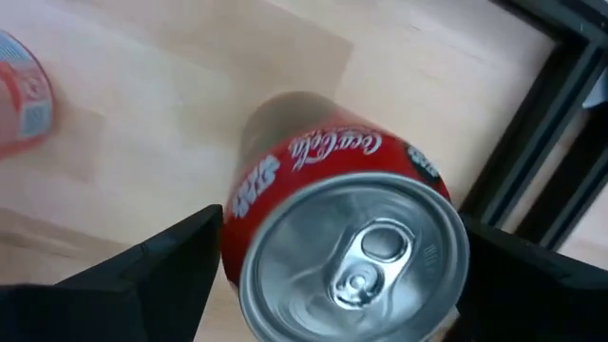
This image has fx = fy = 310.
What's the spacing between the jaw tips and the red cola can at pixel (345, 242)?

0.032 metres

